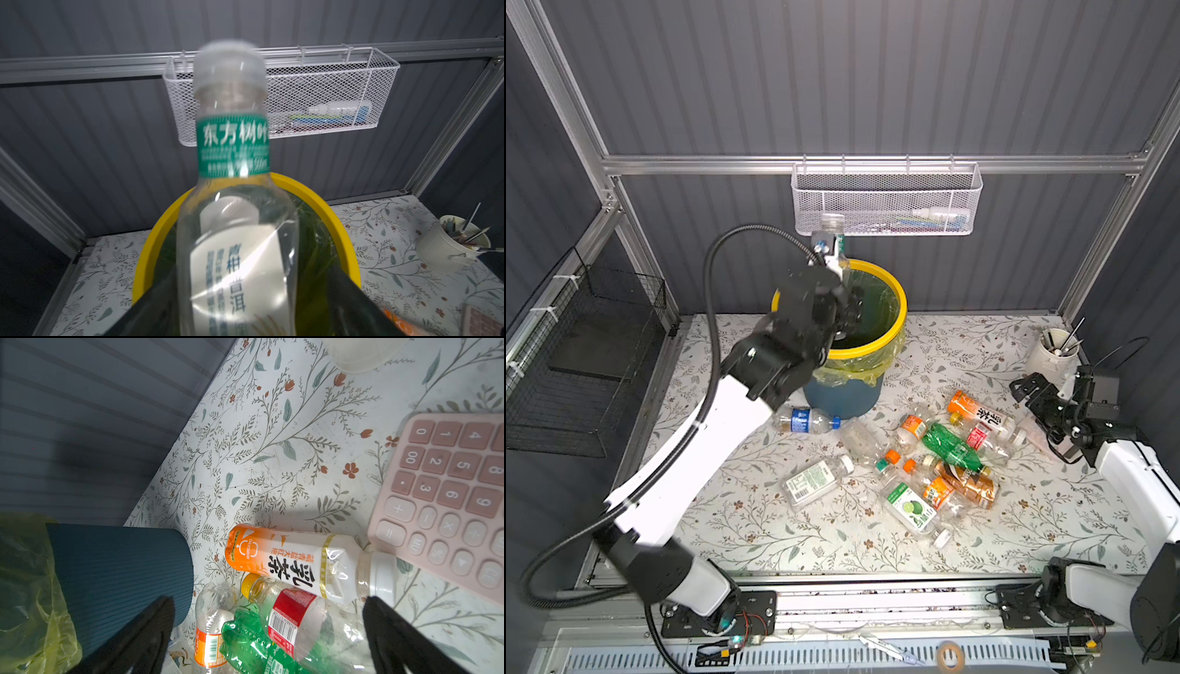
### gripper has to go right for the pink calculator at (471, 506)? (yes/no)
Yes.

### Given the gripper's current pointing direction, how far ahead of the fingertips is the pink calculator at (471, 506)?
2.3 inches.

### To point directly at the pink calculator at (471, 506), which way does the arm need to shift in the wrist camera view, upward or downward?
Up.

